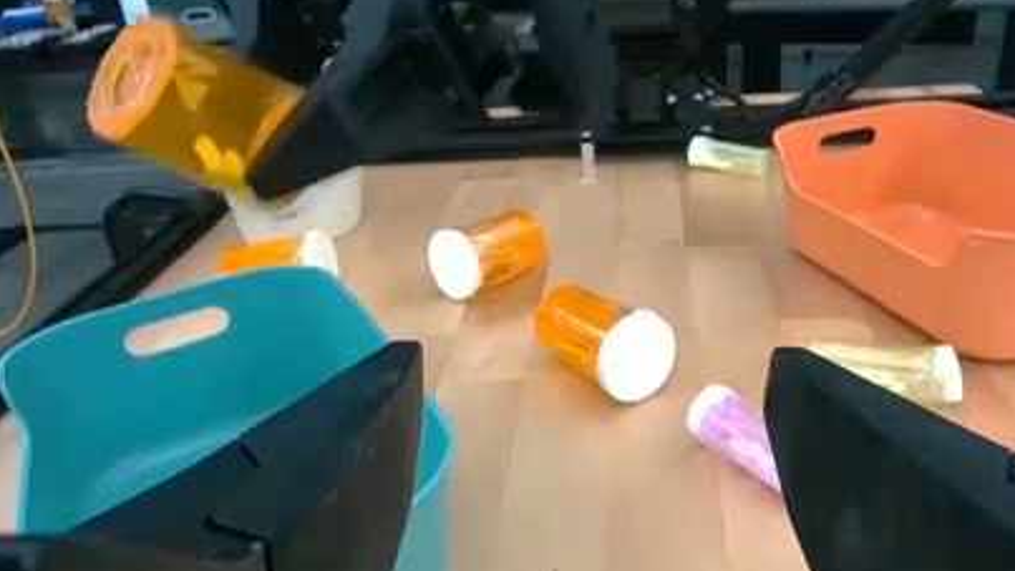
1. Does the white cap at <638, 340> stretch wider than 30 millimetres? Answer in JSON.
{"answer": true}
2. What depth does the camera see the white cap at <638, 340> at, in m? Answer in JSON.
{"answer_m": 0.422}
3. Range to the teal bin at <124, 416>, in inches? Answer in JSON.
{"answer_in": 15.6}
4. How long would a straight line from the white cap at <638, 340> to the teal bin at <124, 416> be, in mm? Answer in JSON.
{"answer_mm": 257}
